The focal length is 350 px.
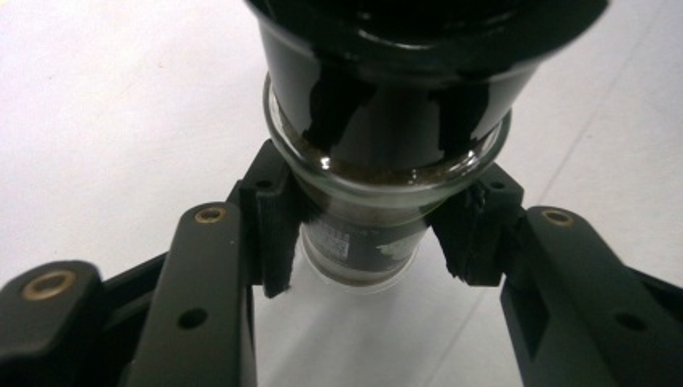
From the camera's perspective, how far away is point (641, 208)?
0.159m

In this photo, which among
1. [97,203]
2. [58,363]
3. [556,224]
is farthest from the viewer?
[97,203]

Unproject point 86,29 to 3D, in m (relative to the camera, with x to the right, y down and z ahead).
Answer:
(-0.144, -0.092, 0.195)

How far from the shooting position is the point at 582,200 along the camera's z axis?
15.9 centimetres

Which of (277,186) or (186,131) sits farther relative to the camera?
(186,131)

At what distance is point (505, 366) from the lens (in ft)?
0.426

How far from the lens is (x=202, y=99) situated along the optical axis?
0.582 ft

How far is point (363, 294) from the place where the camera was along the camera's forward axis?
0.138 metres

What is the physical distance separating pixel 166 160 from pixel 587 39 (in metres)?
0.240

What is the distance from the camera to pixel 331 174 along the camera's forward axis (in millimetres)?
65

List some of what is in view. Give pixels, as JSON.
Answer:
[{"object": "dark glass bottle", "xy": [363, 242]}]

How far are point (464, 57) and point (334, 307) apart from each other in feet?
0.377

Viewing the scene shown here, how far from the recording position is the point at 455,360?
13.0 centimetres

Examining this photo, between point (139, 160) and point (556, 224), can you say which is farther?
point (139, 160)

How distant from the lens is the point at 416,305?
0.453 feet

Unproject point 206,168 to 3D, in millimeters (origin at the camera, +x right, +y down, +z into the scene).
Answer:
(-62, -12, 161)

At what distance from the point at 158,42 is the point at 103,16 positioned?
4.0 centimetres

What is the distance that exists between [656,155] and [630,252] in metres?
0.057
